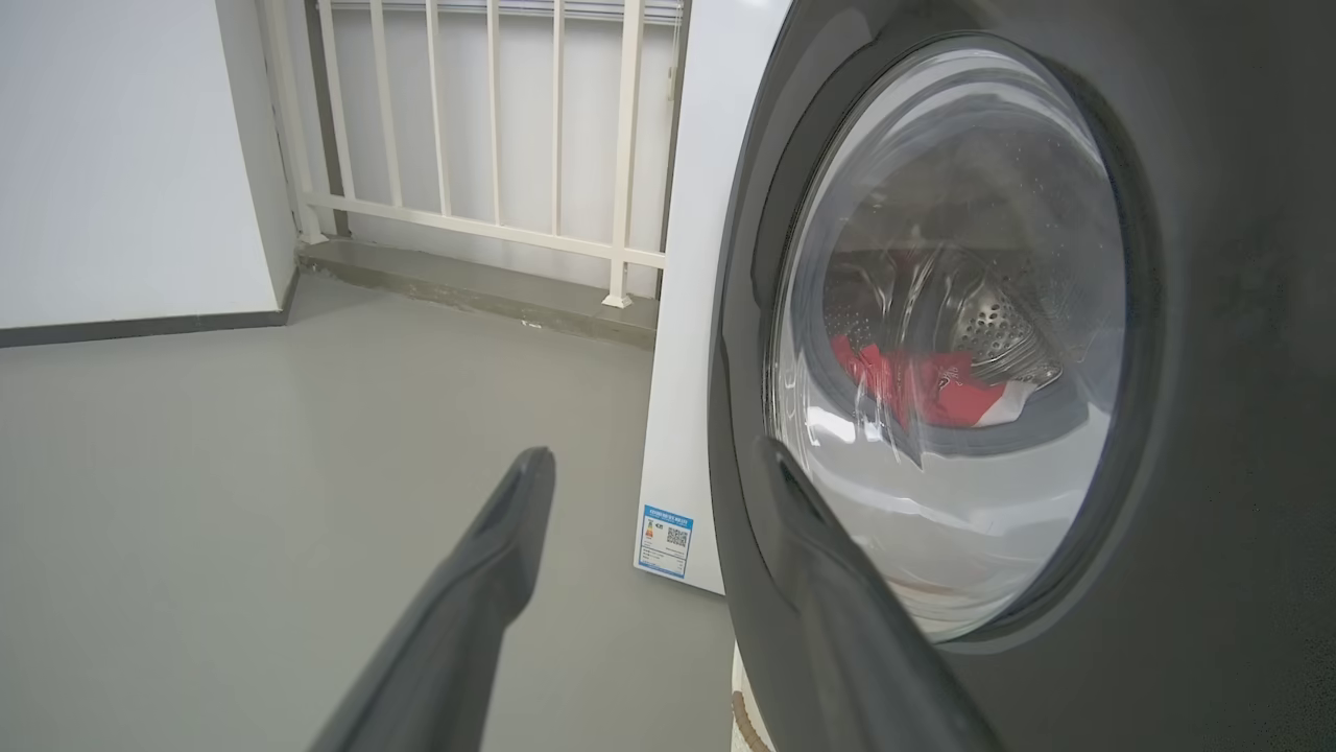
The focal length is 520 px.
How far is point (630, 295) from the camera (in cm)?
130.2
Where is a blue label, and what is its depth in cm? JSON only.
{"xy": [665, 540], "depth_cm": 61.4}
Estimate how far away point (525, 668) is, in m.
0.533
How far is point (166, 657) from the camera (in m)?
0.484
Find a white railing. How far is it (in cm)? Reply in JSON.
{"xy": [491, 156], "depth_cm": 118.2}
